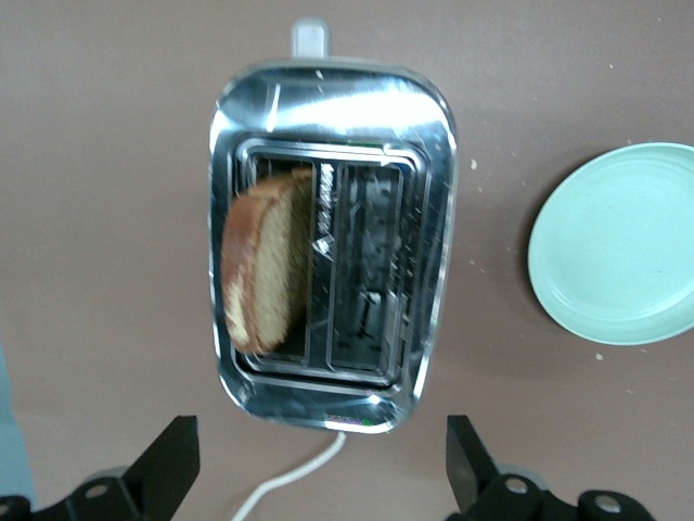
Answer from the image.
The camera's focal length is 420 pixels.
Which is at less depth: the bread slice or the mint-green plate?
The bread slice
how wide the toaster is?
About 15.2 cm
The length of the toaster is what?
About 24.3 cm
